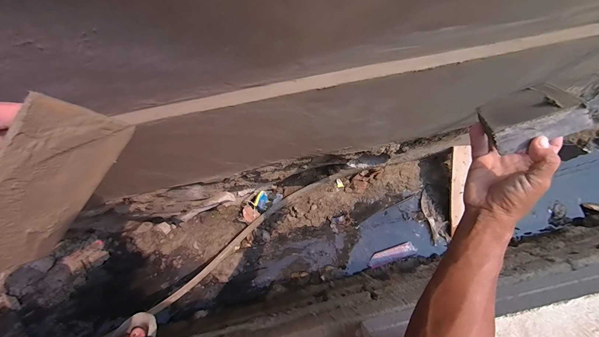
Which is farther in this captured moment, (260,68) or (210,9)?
(260,68)

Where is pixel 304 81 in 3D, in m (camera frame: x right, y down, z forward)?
(0.006, -0.109, 0.336)

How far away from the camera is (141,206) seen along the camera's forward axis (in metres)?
0.554

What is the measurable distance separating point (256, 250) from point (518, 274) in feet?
2.227

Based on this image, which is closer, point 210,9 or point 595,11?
point 210,9

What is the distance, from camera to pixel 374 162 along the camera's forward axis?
2.353 feet

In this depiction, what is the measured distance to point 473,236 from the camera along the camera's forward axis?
326 mm

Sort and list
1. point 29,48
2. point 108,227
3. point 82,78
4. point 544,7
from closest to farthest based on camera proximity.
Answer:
point 29,48
point 82,78
point 544,7
point 108,227

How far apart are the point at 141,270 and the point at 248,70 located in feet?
2.756

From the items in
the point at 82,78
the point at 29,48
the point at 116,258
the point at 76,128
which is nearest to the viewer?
the point at 76,128

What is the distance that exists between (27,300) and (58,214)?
99.0cm

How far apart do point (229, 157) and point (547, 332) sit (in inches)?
21.35

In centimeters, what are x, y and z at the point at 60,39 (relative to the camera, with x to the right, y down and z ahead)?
(-19.6, -10.5, 22.1)

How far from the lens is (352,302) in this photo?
60.1cm

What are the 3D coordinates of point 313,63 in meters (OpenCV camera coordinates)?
(0.016, -0.124, 0.319)

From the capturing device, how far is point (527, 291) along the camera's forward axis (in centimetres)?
47.0

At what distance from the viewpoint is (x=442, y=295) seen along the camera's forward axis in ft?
1.023

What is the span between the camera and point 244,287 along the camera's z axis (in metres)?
0.837

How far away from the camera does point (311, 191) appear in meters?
0.914

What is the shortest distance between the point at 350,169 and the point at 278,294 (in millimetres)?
442

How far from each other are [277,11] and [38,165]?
215mm

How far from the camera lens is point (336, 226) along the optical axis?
2.992ft

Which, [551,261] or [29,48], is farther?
[551,261]
